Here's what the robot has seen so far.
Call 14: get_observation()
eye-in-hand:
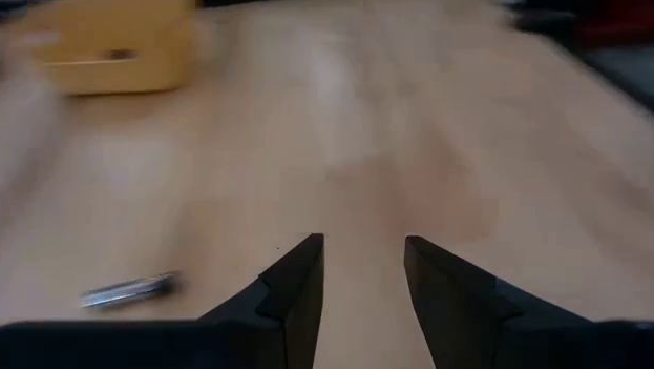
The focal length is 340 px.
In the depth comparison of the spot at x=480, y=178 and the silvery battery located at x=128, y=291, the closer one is the silvery battery located at x=128, y=291.
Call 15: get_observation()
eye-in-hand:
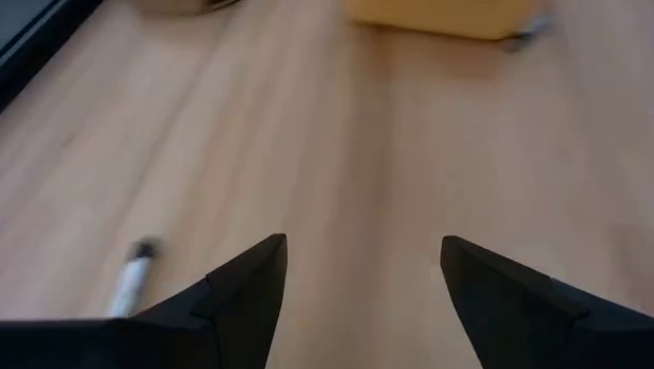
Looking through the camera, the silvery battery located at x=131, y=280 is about 16.5 cm away.
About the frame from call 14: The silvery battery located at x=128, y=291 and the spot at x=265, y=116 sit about 16.4 cm from each other.
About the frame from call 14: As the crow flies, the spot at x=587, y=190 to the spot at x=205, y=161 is 25.2 cm.
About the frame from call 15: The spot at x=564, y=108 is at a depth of 21.2 cm.
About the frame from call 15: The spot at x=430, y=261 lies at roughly 16.5 cm from the camera.
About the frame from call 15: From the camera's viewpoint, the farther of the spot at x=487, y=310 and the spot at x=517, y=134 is the spot at x=517, y=134.
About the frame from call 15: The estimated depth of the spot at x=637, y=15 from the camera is 25.8 cm.
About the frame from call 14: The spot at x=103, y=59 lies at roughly 37.7 cm from the camera.
